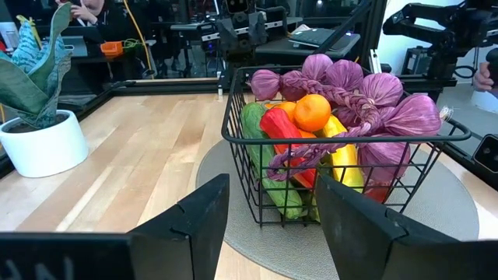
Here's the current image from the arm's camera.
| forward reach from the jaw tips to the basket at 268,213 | 16 cm. |
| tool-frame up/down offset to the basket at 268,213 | Down: 13 cm. |
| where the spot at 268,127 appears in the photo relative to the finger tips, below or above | Above. |
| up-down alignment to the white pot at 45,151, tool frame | Down: 8 cm. |
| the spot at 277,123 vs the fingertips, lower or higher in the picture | Higher. |
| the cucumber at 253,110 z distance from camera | 31 cm. |
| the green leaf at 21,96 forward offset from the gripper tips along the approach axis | 24 cm. |
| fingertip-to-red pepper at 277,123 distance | 17 cm. |
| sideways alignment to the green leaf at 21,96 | Left: 32 cm. |
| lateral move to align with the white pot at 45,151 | Left: 31 cm. |
